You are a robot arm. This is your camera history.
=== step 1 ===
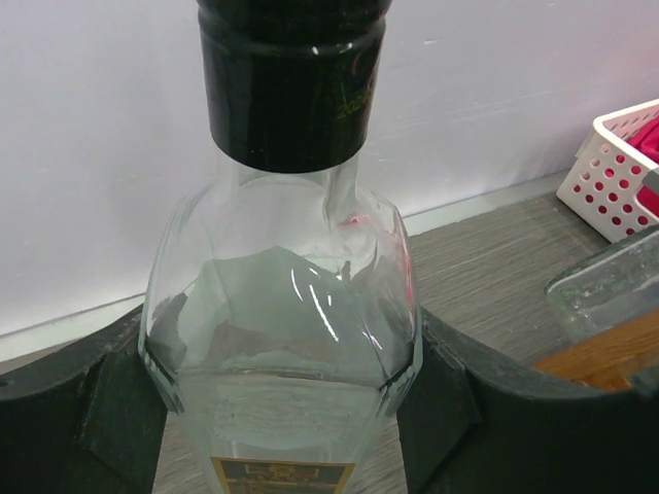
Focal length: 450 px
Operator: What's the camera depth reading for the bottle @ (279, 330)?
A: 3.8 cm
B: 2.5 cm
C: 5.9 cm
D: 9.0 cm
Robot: D
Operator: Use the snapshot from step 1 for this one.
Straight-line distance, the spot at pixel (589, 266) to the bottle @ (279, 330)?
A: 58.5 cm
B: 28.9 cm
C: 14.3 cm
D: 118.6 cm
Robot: C
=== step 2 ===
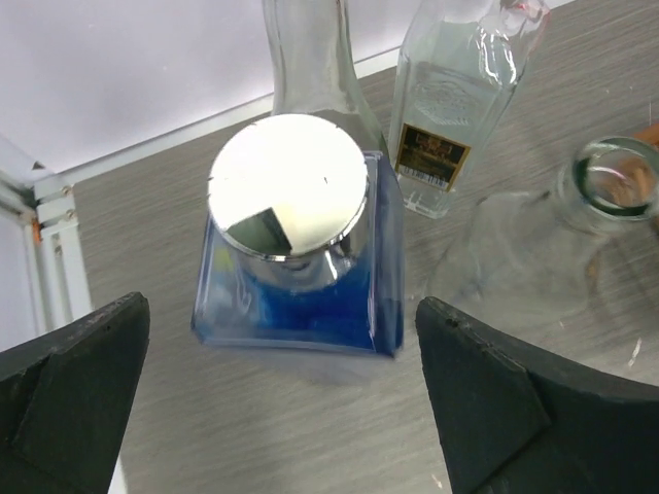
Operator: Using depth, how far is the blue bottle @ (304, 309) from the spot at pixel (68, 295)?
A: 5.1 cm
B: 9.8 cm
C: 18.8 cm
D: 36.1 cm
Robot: D
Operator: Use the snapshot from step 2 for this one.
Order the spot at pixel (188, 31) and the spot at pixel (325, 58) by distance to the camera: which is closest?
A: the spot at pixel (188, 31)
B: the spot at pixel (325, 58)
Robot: B
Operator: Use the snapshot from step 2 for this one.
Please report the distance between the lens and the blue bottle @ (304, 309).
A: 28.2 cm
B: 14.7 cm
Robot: B
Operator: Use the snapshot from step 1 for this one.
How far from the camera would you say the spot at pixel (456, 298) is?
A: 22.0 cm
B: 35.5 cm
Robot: B
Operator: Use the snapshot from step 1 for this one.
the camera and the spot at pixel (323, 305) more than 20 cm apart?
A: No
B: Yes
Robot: A
